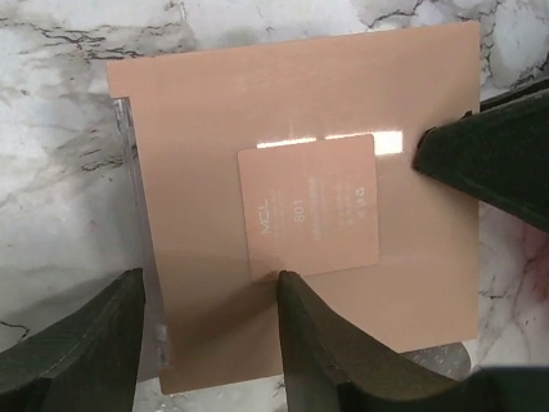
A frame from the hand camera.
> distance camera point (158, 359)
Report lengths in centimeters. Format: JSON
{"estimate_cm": 15}
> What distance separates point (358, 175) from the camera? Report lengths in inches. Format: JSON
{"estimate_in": 6}
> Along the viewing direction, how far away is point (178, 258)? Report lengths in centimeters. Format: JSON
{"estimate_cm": 14}
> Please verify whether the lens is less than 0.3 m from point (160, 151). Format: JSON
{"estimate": true}
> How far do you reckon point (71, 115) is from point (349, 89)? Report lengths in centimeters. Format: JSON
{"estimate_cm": 8}
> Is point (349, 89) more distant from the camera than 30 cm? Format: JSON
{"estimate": false}
